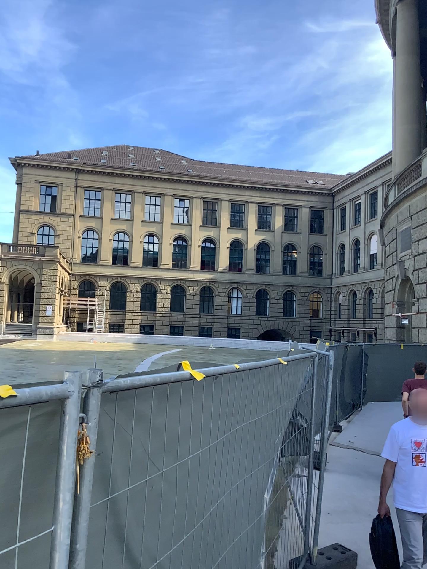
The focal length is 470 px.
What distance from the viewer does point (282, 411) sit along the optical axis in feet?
10.6

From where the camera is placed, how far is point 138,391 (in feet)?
5.02

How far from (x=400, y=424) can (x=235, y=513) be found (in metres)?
1.57

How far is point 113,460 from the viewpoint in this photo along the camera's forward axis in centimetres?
145

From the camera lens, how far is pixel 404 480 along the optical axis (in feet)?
11.9

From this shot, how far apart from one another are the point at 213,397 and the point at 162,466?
0.43m

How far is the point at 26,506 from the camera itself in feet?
3.99

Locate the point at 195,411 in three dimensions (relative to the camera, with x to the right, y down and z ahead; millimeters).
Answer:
(-75, 586, 2086)

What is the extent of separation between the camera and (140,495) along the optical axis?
1851mm

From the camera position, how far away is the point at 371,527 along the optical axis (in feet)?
12.4

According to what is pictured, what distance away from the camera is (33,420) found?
1107mm

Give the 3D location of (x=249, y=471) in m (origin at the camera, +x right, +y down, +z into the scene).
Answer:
(0.21, 1.13, 2.76)

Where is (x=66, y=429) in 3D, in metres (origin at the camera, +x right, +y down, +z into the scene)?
(-0.34, 0.36, 1.12)

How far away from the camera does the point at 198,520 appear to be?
2.28m
